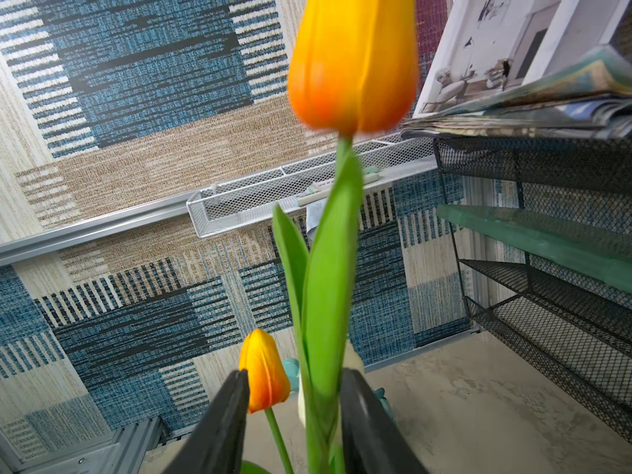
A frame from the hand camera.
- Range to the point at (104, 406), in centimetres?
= 51.6
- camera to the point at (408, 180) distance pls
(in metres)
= 0.521
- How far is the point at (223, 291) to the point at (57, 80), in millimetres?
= 402
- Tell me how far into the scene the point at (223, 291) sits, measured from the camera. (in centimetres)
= 50.4
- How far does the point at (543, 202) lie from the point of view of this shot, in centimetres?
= 42.4
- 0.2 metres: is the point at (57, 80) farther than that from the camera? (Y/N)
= Y
